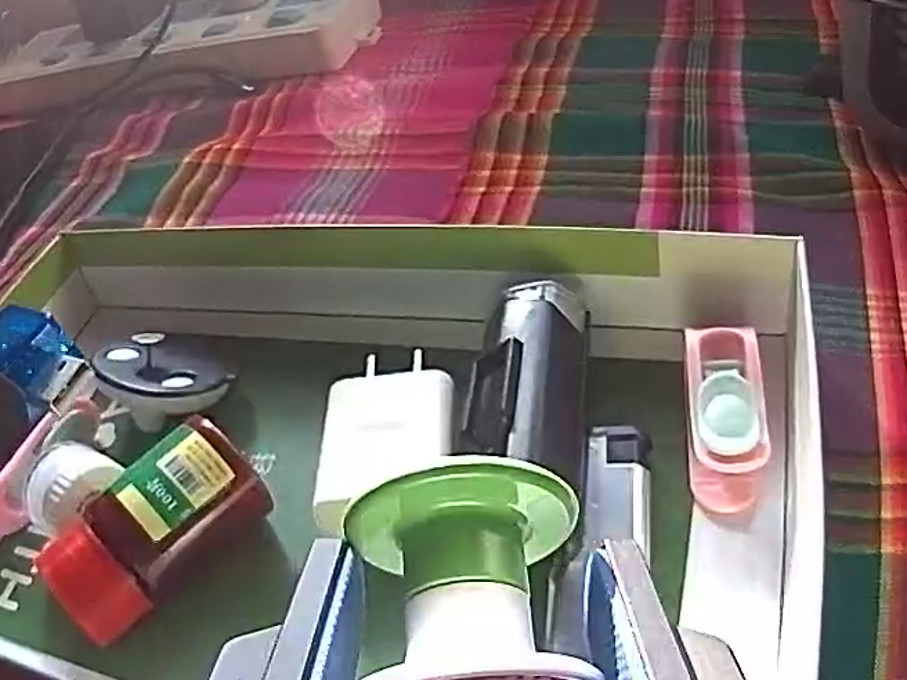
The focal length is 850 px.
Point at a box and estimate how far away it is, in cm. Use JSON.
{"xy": [321, 299], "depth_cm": 26.0}
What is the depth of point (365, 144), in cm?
34.7
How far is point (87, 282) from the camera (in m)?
0.29
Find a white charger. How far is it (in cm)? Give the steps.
Pixel: (390, 423)
Endpoints: (315, 474), (449, 376)
Apparent size = sqrt((449 - 315)^2 + (474 - 376)^2) = 166 px
Real size: about 4.1 cm
Distance = focal length * real size / apparent size = 850 * 4.1 / 166 = 21.0 cm
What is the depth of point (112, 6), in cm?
43.6
